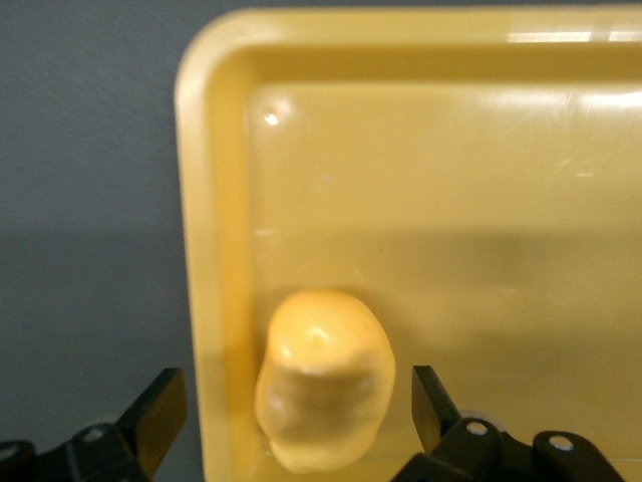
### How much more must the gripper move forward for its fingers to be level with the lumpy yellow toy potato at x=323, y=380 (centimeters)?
1.9 centimeters

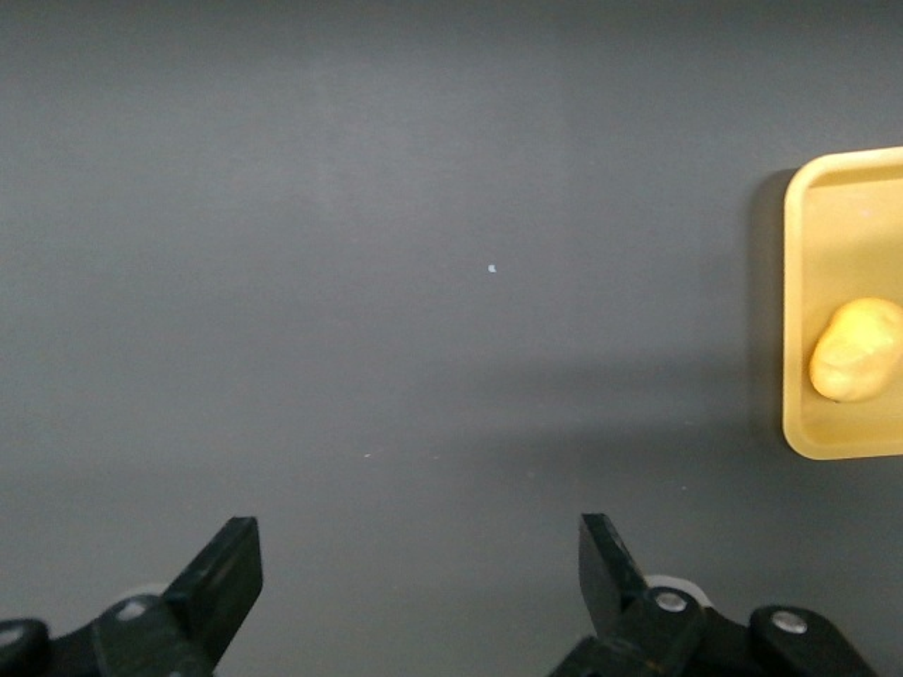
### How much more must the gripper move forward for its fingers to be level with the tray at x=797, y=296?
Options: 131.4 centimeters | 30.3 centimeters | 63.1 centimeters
30.3 centimeters

